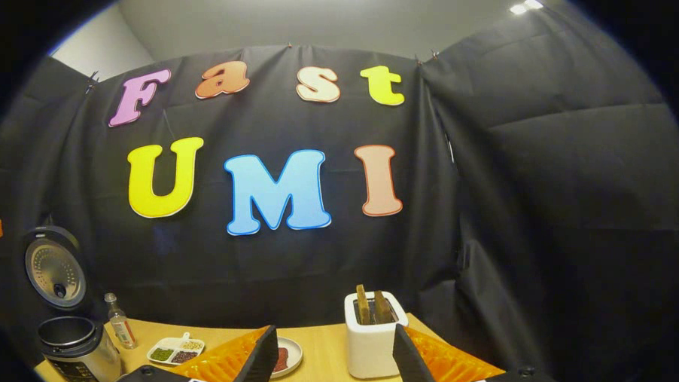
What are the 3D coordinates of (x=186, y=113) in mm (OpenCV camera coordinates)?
(-604, -383, 782)

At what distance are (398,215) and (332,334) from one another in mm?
566

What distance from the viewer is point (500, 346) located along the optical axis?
50.3cm

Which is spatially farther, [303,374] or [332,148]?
[332,148]

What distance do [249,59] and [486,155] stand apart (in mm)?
1131

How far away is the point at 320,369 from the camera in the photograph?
0.395 meters

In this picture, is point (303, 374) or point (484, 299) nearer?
point (303, 374)

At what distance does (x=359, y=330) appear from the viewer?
0.361 m

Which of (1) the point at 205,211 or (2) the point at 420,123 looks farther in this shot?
(2) the point at 420,123

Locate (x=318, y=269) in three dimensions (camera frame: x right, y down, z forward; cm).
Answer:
(-7.2, 30.5, 79.1)

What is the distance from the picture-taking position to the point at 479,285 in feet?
2.416

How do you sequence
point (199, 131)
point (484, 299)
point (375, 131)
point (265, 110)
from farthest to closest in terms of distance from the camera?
point (375, 131), point (265, 110), point (199, 131), point (484, 299)

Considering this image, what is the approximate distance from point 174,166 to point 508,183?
4.022 feet

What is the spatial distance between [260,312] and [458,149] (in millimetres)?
1130

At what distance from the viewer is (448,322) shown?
776 mm

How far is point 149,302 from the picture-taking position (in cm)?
58.7

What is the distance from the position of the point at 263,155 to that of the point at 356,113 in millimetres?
443

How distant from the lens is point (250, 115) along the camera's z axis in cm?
85.3

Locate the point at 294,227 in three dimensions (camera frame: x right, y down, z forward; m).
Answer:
(-0.152, 0.140, 0.800)

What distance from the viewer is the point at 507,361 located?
0.444 metres

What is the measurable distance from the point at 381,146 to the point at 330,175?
0.265 m

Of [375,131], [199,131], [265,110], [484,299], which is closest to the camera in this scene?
[484,299]

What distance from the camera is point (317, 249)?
31.69 inches
